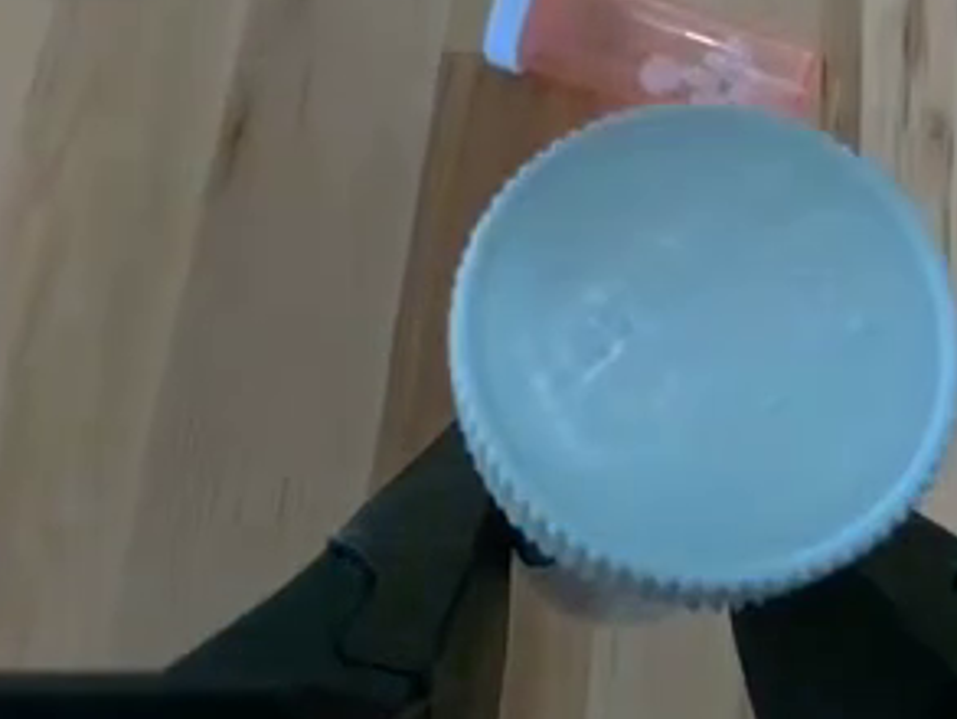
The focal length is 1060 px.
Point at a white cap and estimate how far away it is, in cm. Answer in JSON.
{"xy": [707, 367], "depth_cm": 6.5}
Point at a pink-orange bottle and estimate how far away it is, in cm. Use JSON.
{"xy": [583, 31], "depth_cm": 21.1}
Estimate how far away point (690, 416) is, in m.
0.064
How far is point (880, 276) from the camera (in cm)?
6.7
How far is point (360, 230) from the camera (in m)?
0.210
